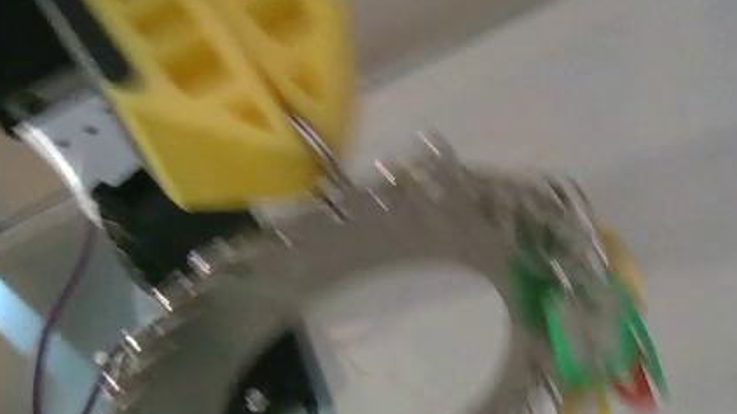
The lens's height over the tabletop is 0.35m.
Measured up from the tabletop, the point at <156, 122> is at 0.30m.
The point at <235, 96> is 0.30m above the tabletop.
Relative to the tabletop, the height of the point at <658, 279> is 0.00m.
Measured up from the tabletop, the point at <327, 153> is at 0.28m.
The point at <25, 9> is 0.31m above the tabletop.
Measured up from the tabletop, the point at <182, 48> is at 0.30m.
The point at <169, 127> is 0.30m above the tabletop.
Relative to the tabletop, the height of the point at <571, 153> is 0.00m.
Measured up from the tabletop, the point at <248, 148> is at 0.29m.
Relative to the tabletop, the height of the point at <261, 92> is 0.29m.
